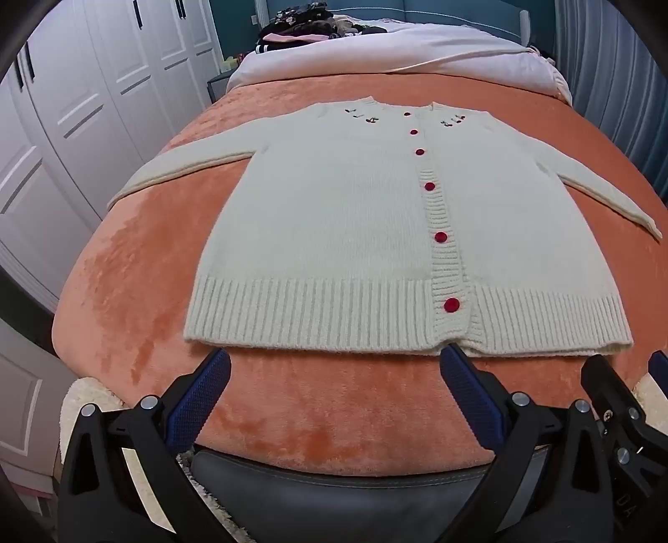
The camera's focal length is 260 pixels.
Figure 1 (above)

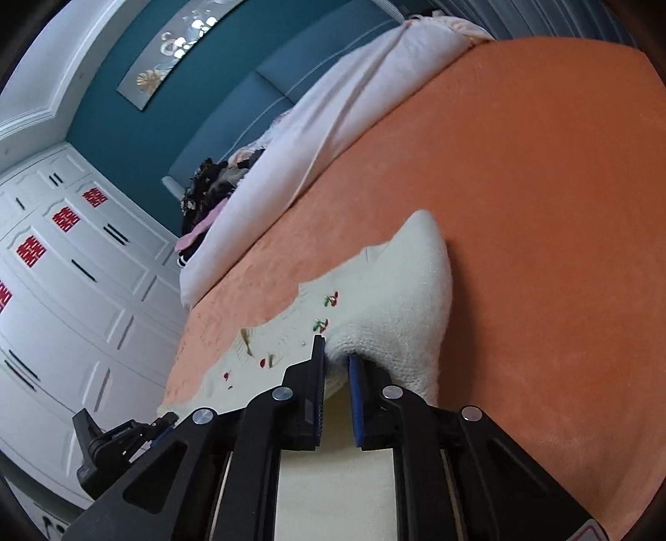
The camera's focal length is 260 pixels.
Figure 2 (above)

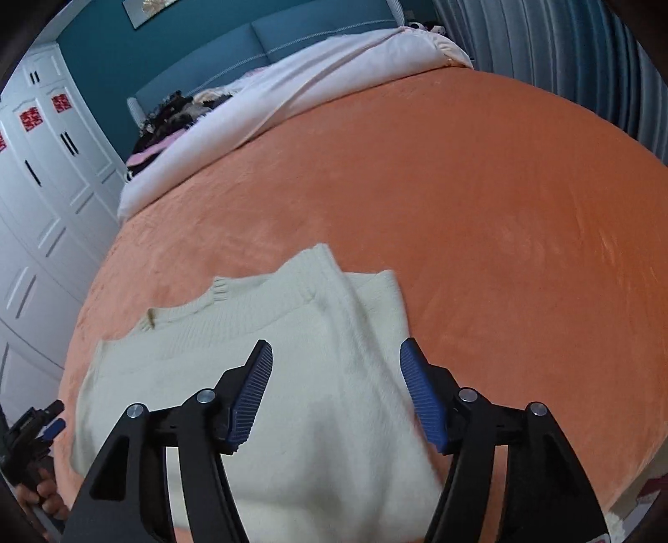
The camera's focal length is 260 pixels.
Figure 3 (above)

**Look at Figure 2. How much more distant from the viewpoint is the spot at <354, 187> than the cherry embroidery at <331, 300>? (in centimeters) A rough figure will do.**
22

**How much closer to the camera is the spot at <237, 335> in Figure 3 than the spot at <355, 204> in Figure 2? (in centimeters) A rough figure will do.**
20

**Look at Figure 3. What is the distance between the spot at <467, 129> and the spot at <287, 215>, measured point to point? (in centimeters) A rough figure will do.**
39

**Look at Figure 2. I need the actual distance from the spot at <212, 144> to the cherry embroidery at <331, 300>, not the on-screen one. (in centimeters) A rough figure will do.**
161

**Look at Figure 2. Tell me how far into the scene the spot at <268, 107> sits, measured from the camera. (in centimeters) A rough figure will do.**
128

